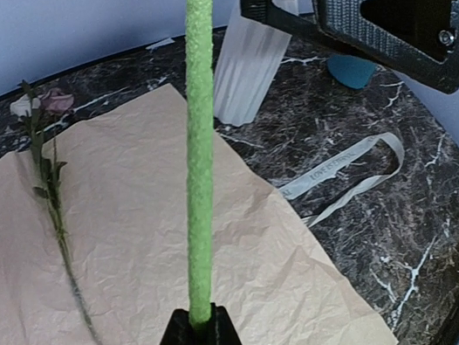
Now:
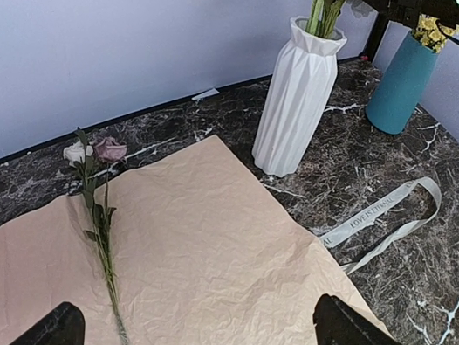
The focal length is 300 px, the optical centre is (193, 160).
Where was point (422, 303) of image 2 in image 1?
[386, 259]
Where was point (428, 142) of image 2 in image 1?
[390, 99]
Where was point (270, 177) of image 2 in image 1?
[227, 127]
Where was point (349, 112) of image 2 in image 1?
[310, 64]
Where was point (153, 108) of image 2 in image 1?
[105, 59]
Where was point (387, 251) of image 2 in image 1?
[349, 204]
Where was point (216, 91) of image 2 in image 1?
[172, 40]
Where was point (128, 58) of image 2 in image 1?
[79, 6]
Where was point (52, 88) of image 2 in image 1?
[0, 41]
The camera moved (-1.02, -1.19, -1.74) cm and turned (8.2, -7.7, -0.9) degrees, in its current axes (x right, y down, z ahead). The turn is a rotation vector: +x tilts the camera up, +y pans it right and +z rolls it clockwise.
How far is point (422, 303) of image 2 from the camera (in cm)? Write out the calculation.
In image 1: (386, 259)
Lens distortion: too large to triangulate
Depth by eye ≈ 32.0 cm
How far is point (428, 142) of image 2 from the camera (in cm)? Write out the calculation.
In image 1: (390, 99)
Lens distortion: too large to triangulate
Depth by eye ≈ 54.0 cm
